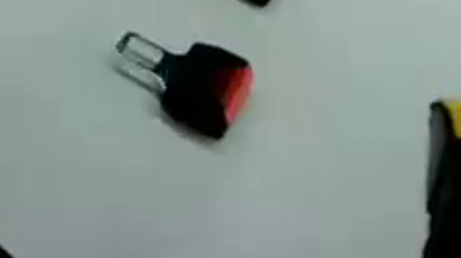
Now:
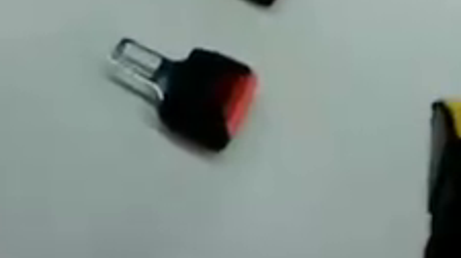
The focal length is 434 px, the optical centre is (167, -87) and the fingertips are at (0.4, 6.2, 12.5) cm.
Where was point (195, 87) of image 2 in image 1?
[195, 79]
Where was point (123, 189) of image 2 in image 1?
[127, 176]
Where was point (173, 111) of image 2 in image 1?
[175, 102]
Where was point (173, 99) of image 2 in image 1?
[174, 90]
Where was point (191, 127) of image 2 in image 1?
[193, 118]
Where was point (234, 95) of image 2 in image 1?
[231, 87]
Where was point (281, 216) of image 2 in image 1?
[278, 204]
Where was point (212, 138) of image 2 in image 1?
[212, 127]
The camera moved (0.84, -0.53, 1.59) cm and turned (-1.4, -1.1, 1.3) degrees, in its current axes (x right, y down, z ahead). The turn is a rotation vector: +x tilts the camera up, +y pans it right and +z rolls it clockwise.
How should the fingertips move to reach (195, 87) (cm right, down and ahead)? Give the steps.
Same point in image 1: (195, 79)
Lens distortion: large, but it mostly cancels out here
Without the rotation = (195, 79) rotated by (1.4, 1.1, -1.3) degrees = (207, 66)
Disparity in y = 66 - 87 = -21 px
Pixels from centre = 66 - (-87) = 153 px
Depth = (focal length * move down - pixels from centre * move ahead) / disparity = (434 * (-0.53) - 153 * 1.59) / (-21) = (-230.02 - 243.27) / (-21) = -473.29 / (-21) = 22.5 cm
Right of the camera ≈ 1.5 cm
Down from the camera ≈ 9.5 cm
From the fingertips = (right, down, depth) - fingertips = (1.5, 9.5, 22.5) - (0.4, 6.2, 12.5) = (1.1, 3.3, 10.0) cm
Between the fingers? no
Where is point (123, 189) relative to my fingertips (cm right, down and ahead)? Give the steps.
Same point in image 1: (127, 176)
Lens distortion: too large to triangulate
Depth ≈ 19.8 cm
Right of the camera ≈ -2.4 cm
Down from the camera ≈ 14.8 cm
From the fingertips = (right, down, depth) - fingertips = (-2.4, 14.8, 19.8) - (0.4, 6.2, 12.5) = (-2.8, 8.6, 7.3) cm
Between the fingers? no
